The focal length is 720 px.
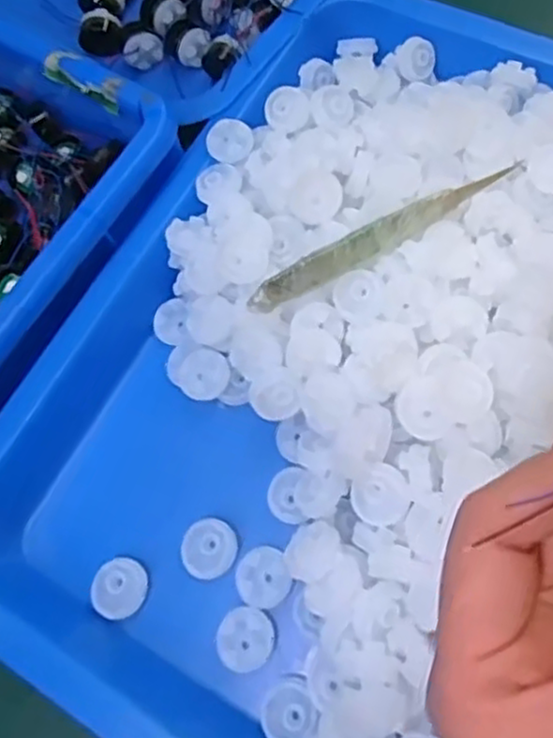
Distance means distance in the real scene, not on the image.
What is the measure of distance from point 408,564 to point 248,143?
185 mm

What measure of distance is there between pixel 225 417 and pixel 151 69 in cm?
19.1

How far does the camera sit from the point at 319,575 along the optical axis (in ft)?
0.855

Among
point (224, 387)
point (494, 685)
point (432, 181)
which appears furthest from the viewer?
point (224, 387)

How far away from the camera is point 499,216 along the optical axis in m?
0.268

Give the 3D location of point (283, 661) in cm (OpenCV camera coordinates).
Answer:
(0.4, 10.5, 29.1)

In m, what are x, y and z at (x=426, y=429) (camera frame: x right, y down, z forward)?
(0.053, 0.020, 0.253)

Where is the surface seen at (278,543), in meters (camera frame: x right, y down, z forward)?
(0.002, 0.066, 0.301)

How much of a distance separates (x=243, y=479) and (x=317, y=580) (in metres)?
0.067

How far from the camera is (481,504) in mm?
159

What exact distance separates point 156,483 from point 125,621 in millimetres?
50

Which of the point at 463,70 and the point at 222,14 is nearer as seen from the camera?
the point at 463,70

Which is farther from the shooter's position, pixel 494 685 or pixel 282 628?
pixel 282 628

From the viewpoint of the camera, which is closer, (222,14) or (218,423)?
(218,423)

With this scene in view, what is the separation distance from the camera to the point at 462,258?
26.5 centimetres

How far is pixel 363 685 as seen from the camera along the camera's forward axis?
24.4 cm

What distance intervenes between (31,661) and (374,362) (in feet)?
0.517

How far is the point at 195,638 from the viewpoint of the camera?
0.995ft

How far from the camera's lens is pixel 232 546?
0.984ft

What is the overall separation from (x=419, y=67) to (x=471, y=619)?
10.18 inches

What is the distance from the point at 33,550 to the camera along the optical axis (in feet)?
0.994

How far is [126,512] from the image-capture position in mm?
311

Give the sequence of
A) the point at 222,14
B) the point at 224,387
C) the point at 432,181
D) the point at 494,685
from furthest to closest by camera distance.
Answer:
the point at 222,14, the point at 224,387, the point at 432,181, the point at 494,685
